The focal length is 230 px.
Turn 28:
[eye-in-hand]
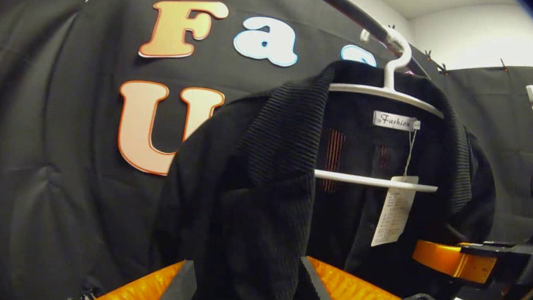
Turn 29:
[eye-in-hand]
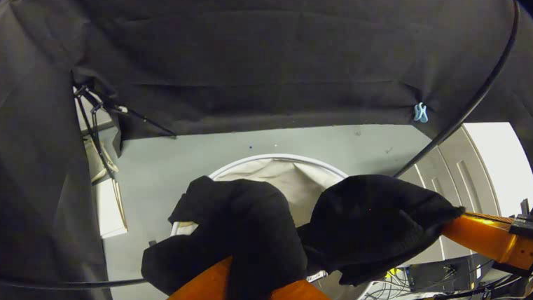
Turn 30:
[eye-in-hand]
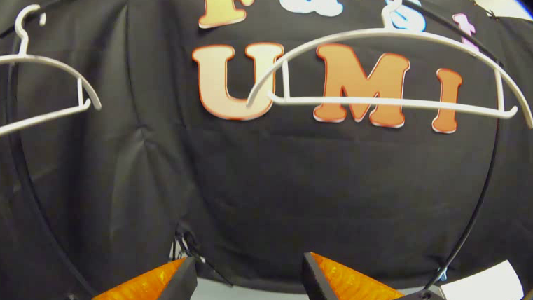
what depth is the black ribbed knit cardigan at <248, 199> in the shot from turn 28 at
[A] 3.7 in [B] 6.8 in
[B]
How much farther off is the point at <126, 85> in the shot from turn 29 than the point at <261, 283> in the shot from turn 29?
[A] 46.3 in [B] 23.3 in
[B]
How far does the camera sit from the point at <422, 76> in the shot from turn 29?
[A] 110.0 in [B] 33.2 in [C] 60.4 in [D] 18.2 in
[B]
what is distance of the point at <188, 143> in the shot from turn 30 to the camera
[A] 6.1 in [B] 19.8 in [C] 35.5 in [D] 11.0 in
[C]
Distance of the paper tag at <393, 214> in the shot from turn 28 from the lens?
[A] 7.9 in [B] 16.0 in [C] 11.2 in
[A]
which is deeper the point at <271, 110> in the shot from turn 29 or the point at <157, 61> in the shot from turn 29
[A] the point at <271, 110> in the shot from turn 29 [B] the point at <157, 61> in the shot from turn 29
[A]
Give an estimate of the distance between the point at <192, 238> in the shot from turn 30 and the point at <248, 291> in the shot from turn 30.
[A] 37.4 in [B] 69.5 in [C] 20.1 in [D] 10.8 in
[C]
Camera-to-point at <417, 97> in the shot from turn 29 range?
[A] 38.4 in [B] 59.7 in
[A]
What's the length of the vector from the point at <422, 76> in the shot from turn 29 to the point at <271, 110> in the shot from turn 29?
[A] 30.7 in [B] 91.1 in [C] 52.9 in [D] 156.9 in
[A]
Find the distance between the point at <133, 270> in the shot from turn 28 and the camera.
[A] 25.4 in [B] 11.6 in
[A]
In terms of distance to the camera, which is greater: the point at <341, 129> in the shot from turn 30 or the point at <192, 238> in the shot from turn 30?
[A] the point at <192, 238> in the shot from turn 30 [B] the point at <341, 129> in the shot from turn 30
[A]
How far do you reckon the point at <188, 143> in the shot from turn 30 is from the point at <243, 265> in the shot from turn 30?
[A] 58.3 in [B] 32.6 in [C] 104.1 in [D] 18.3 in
[B]
